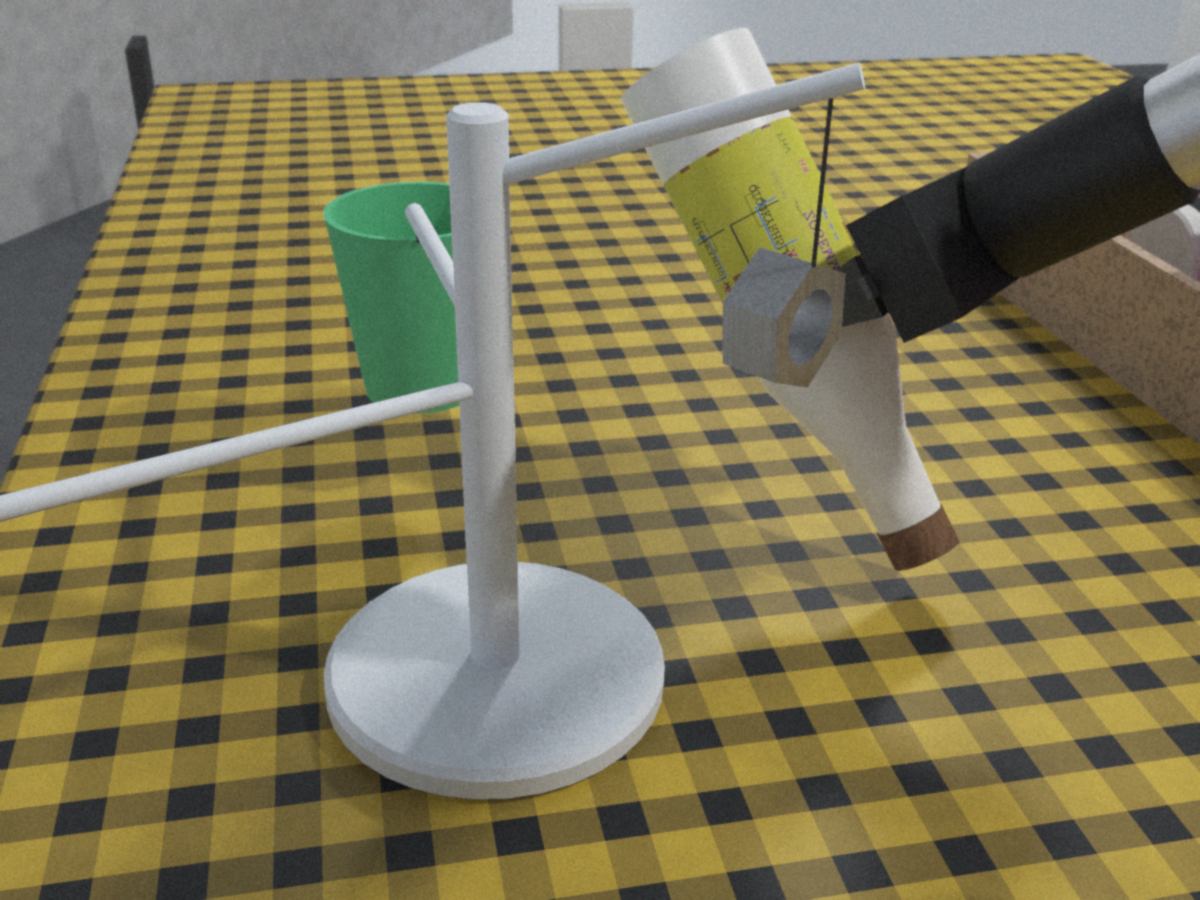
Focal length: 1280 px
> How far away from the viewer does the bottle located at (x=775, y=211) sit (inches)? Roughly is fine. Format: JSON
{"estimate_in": 20}
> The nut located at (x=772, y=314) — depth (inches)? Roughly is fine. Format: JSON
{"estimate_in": 15}
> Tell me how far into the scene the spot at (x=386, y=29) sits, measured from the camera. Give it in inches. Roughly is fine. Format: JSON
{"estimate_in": 190}
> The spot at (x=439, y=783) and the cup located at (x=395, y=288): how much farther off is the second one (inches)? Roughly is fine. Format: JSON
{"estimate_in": 4}
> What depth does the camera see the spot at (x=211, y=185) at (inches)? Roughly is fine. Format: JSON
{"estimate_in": 40}
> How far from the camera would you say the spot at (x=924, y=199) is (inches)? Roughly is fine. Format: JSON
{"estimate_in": 18}
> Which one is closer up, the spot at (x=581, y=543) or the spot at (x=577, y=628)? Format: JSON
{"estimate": "spot at (x=577, y=628)"}
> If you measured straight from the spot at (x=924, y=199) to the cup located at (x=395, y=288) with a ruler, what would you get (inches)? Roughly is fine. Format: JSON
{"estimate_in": 9}
